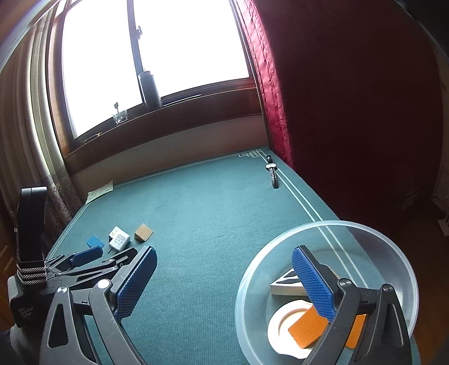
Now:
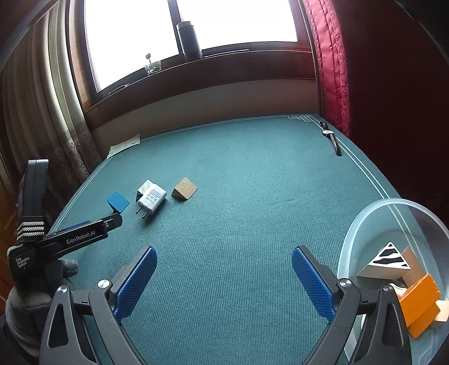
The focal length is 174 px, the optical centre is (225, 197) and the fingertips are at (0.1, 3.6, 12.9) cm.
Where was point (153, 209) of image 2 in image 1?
[120, 250]
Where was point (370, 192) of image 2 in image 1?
[300, 218]
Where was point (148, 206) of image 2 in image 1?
[116, 247]
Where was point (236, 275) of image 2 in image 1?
[174, 295]
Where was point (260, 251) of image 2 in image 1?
[192, 278]
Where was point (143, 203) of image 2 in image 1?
[112, 245]
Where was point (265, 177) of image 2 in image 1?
[204, 218]
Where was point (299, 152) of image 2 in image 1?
[238, 191]
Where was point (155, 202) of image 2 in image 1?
[121, 244]
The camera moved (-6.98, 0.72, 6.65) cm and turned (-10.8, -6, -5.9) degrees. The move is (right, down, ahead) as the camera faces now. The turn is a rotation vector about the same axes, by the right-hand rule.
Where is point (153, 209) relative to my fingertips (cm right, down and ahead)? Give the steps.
In image 1: (120, 250)
Lens distortion: too large to triangulate
Estimated depth ≈ 24.2 cm
Right of the camera ≈ -10.8 cm
Down from the camera ≈ 1.8 cm
From the fingertips = (right, down, depth) − fingertips = (-10.8, 1.8, 24.2) − (0.1, 3.6, 12.9) = (-10.9, -1.8, 11.3) cm
Would closing now pinch that exact spot? no
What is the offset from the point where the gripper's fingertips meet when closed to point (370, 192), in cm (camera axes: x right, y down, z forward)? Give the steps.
In image 1: (300, 218)
Lens distortion: too large to triangulate
Estimated depth ≈ 20.0 cm
Right of the camera ≈ 22.6 cm
Down from the camera ≈ -0.8 cm
From the fingertips = (right, down, depth) − fingertips = (22.6, -0.8, 20.0) − (0.1, 3.6, 12.9) = (22.5, -4.4, 7.1) cm
Would closing now pinch that exact spot? no
